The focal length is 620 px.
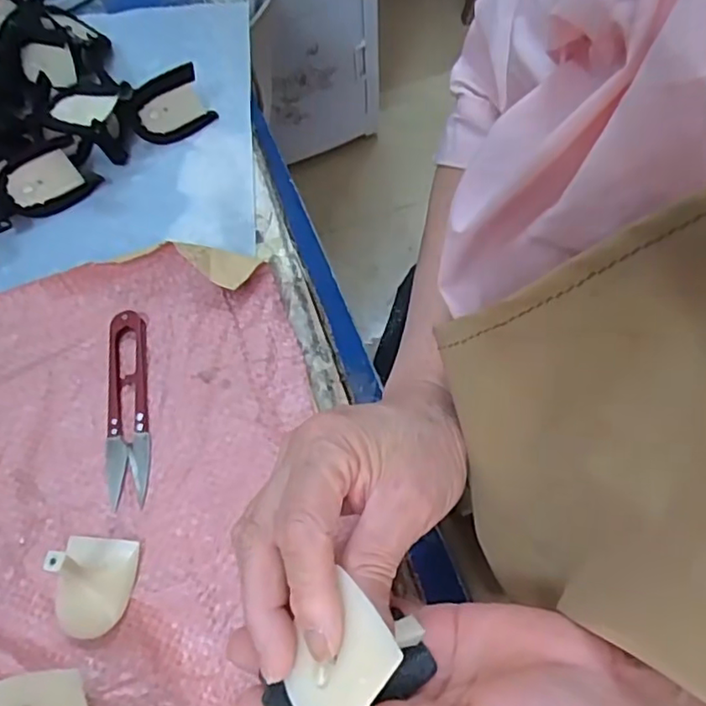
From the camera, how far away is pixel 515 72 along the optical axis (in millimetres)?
292

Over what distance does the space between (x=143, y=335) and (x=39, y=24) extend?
0.802 feet

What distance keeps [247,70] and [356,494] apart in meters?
0.34

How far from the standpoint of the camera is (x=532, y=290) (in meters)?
0.22

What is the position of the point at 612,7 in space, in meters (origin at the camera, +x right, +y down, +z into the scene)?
(0.088, -0.118, 0.211)

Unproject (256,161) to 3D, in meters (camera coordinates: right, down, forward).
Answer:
(-0.068, -0.134, 0.432)

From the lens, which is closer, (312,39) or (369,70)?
(312,39)

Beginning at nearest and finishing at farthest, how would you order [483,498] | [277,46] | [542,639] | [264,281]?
[542,639]
[483,498]
[264,281]
[277,46]

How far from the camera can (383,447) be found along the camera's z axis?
0.24 m

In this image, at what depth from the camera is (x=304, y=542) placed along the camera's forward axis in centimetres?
21.5

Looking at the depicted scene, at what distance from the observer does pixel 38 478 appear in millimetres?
350

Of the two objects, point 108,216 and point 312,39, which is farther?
point 312,39

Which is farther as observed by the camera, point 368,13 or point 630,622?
point 368,13

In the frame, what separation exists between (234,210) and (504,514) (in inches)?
10.34

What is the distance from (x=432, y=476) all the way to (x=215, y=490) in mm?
152

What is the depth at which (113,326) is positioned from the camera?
379 millimetres

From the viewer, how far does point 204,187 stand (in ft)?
1.39

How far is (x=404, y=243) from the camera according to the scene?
3.818ft

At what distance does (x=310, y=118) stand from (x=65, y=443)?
89.5 cm

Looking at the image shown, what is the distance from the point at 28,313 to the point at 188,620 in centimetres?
21.6

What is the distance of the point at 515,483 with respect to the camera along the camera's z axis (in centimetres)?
27.1

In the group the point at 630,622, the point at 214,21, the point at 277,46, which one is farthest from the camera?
the point at 277,46

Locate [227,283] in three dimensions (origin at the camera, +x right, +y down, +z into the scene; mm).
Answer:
(-77, -43, 377)
